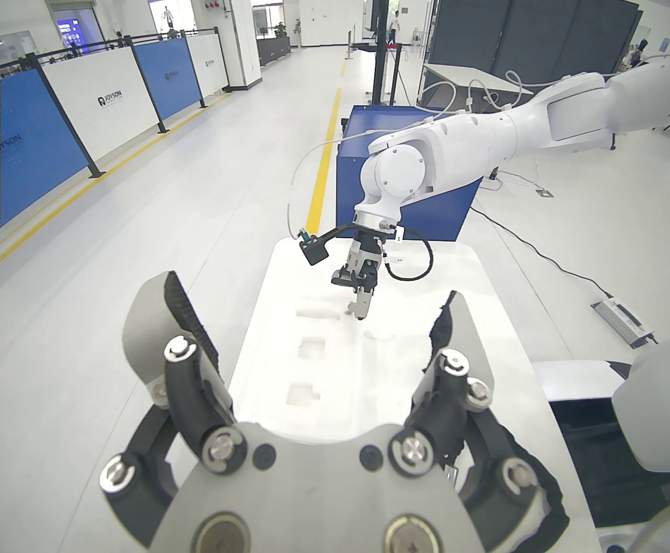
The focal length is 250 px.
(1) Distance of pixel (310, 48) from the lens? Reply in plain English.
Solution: In camera coordinates, pixel (310, 48) has a depth of 669.6 centimeters.
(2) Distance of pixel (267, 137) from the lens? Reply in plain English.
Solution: In camera coordinates, pixel (267, 137) has a depth of 319.5 centimeters.
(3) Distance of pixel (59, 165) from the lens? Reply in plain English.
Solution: In camera coordinates, pixel (59, 165) has a depth of 226.8 centimeters.
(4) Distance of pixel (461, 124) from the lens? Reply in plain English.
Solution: In camera coordinates, pixel (461, 124) has a depth of 35.2 centimeters.
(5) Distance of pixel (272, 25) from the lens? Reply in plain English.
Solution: In camera coordinates, pixel (272, 25) has a depth of 593.9 centimeters.
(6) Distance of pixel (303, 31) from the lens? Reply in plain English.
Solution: In camera coordinates, pixel (303, 31) has a depth of 623.8 centimeters.
